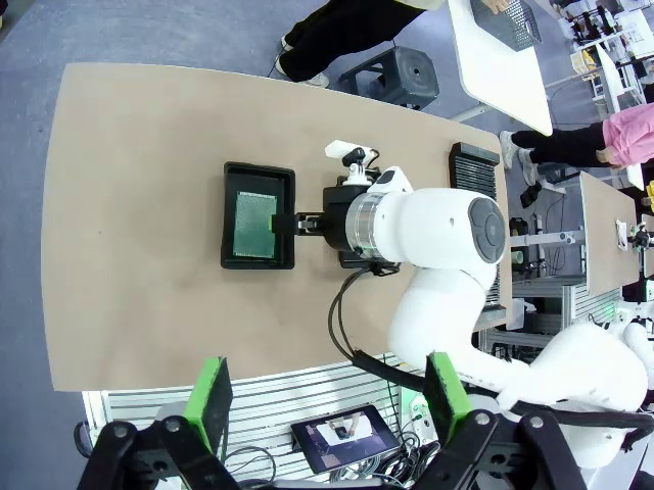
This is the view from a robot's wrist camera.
- Where along the depth axis is the BCB at pixel <257, 226>, counting from the camera? Measure in centimeters.
- 67.9 centimetres.
- Is the spot at pixel <499, 41> nearer the camera than the spot at pixel <362, 240> is?
- Nope.
- Determine whether the spot at pixel <487, 87> is positioned at a distance of less than 200 centimetres from the camera.
- Yep.
- What's the range from the camera to the spot at pixel <73, 53>? Measure in centimeters.
- 115.9 centimetres.
- What's the z-distance of the spot at pixel <522, 314> from the camera? Measure in centimeters.
- 210.5 centimetres.
- How far is the spot at pixel <249, 49> from where the picture was taken? Measure in centimeters.
- 157.8 centimetres.
- Under 310 centimetres from the camera, the spot at pixel <530, 237>?
- Yep.
